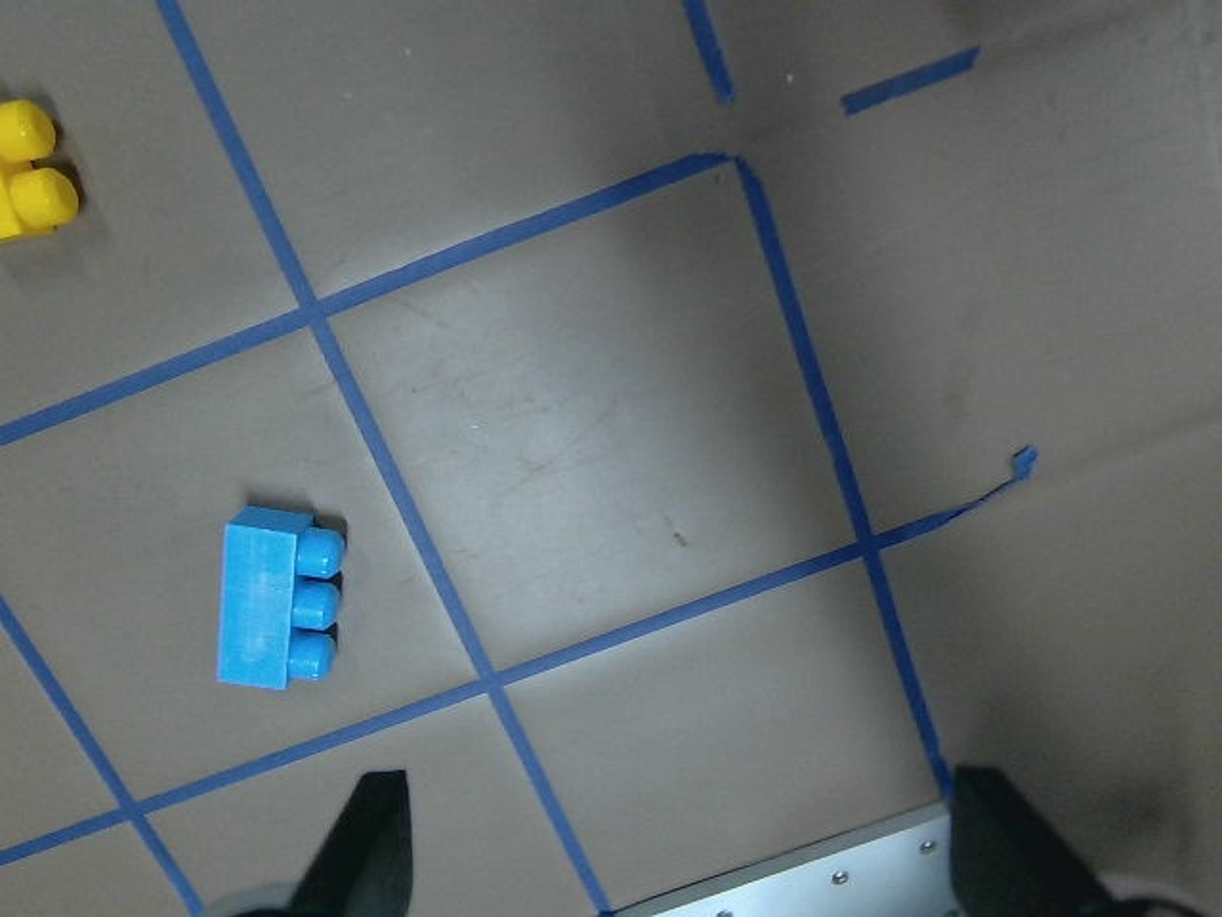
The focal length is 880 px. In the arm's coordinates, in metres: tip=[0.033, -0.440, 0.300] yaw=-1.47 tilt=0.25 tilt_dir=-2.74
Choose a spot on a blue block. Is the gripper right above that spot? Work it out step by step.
Blue block: pixel (273, 602)
Where the gripper would land: (591, 366)
Gap right in the image ≈ -0.165 m
Gap up in the image ≈ -0.109 m
Image right, in the arm's axes = (cos(yaw), sin(yaw)) = (cos(-1.47), sin(-1.47)) = (0.101, -0.995)
Image up, in the arm's axes = (-sin(yaw), cos(yaw)) = (0.995, 0.101)
Move = gap right × image right + gap up × image up = -0.165 × (0.101, -0.995) + (-0.109) × (0.995, 0.101) = (-0.125, 0.153) m
Target = tip + move = (0.033, -0.440) + (-0.125, 0.153) = (-0.092, -0.287) m
Length of the move = √((-0.125)² + 0.153²) = 0.198 m
Lined up (within 0.02 m)? 0.198 ≥ 0.02, so no
